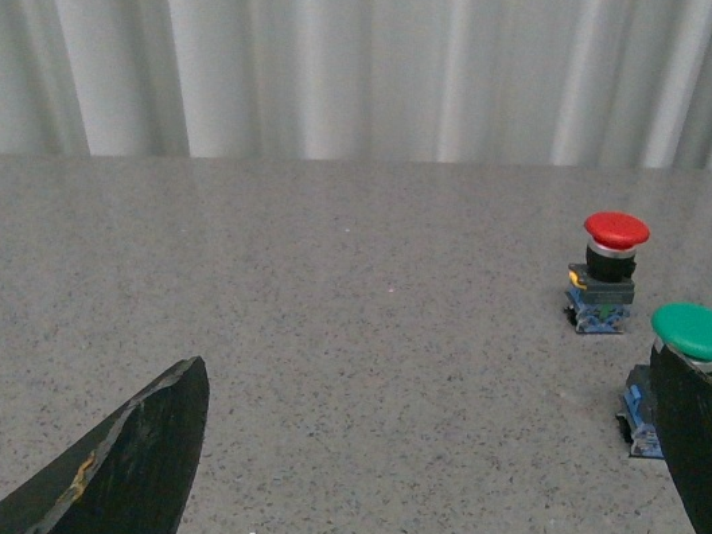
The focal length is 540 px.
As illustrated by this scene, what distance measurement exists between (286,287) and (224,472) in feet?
0.56

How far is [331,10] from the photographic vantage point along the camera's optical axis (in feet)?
1.93

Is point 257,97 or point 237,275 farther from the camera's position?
point 257,97

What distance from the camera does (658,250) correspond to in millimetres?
459

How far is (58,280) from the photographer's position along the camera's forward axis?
1.388ft

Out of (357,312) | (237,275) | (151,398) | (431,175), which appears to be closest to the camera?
(151,398)

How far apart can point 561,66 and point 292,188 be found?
335 millimetres

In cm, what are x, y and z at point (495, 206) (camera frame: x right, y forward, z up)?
(14.3, 54.3, 6.2)

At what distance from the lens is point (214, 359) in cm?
34.0

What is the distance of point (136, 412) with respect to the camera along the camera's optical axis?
8.0cm

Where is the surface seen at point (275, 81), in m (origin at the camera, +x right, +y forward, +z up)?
(-0.097, 0.646, 0.224)

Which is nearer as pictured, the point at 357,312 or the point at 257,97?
the point at 357,312

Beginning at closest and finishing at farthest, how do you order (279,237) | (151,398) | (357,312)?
(151,398) < (357,312) < (279,237)

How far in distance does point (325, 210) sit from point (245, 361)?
22.8cm

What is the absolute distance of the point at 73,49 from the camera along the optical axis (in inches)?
23.97

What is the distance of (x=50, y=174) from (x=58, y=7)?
18.3 centimetres

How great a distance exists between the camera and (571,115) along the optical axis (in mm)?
614

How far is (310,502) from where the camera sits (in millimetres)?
253

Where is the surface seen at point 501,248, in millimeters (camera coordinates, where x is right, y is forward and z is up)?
(127, 464, 16)

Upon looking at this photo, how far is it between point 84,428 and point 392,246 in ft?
0.89

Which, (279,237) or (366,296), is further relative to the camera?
(279,237)

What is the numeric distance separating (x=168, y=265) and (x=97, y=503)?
0.40 meters

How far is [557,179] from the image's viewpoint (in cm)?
60.8
